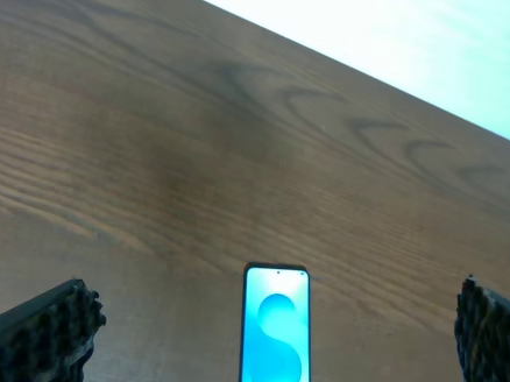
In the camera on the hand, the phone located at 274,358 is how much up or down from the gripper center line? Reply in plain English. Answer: 266 mm down in the tool frame.
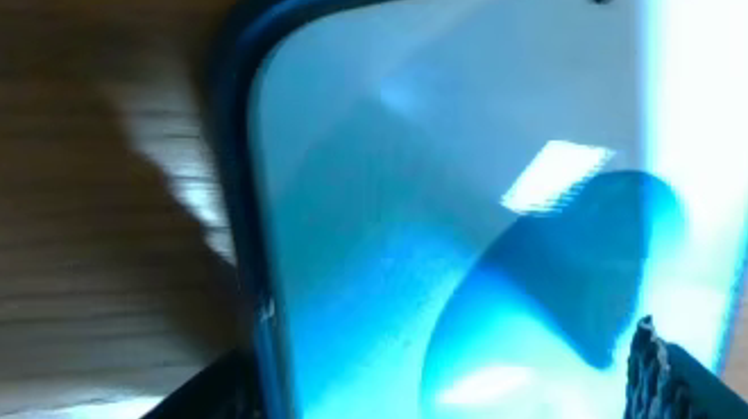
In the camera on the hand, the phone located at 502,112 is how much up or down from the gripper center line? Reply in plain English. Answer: 40 mm up in the tool frame.
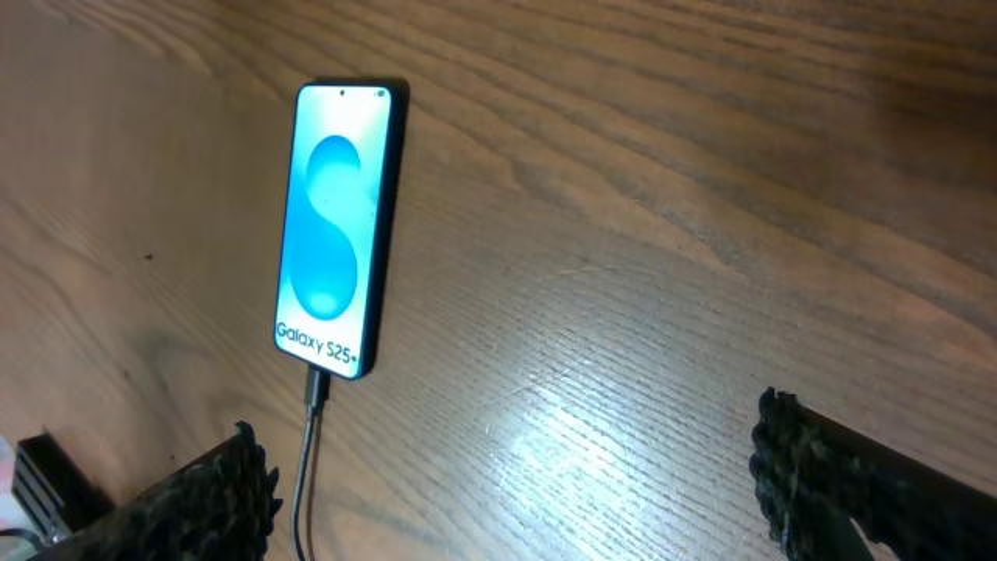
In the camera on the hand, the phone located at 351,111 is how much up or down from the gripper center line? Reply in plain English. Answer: 41 mm up in the tool frame.
